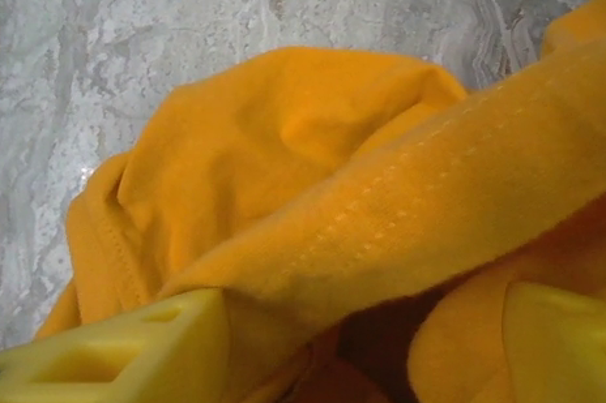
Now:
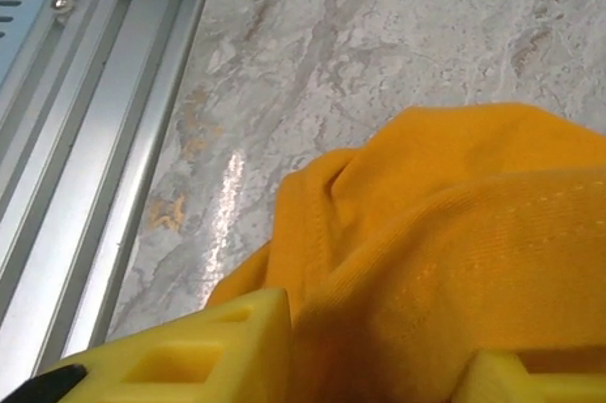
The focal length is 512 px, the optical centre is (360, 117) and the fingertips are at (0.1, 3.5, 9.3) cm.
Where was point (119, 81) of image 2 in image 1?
out of view
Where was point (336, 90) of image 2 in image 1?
[103, 93]
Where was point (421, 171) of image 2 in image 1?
[200, 149]
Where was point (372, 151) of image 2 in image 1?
[146, 148]
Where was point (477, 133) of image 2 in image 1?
[243, 93]
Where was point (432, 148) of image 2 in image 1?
[204, 122]
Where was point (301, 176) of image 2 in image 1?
[81, 199]
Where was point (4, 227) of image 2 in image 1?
out of view
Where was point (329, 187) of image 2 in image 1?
[114, 197]
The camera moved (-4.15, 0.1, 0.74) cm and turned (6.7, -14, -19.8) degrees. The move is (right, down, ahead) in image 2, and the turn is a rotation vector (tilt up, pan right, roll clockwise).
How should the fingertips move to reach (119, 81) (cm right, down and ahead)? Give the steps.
Same point in image 1: out of view, so can't triangulate
Depth ≈ 25.9 cm
Right of the camera = (x - centre x) × depth / focal length = (119 - 360) × 25.9 / 512 = -12.2 cm
Down from the camera = (y - centre y) × depth / focal length = (81 - 117) × 25.9 / 512 = -1.8 cm
From the fingertips = (right, down, depth) - fingertips = (-12.2, -1.8, 25.9) - (0.1, 3.5, 9.3) = (-12.3, -5.3, 16.6) cm
Would the fingertips close on that exact spot? no
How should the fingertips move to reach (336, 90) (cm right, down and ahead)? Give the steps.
Same point in image 1: (103, 93)
Lens distortion: small
Without the rotation = (103, 93) rotated by (-6.7, 14, 19.8) degrees = (255, 94)
Disparity in x = 255 - 336 = -81 px
Pixels from centre = 255 - 360 = -105 px
Depth = (focal length × move right - pixels from centre × move ahead) / disparity = (512 × (-4.15) - (-105) × 0.74) / (-81) = (-2124.8 - (-77.7)) / (-81) = -2047.1 / (-81) = 25.3 cm
Right of the camera = (x - centre x) × depth / focal length = (336 - 360) × 25.3 / 512 = -1.2 cm
Down from the camera = (y - centre y) × depth / focal length = (90 - 117) × 25.3 / 512 = -1.3 cm
From the fingertips = (right, down, depth) - fingertips = (-1.2, -1.3, 25.3) - (0.1, 3.5, 9.3) = (-1.3, -4.8, 16.0) cm
Would the fingertips close on that exact spot? no
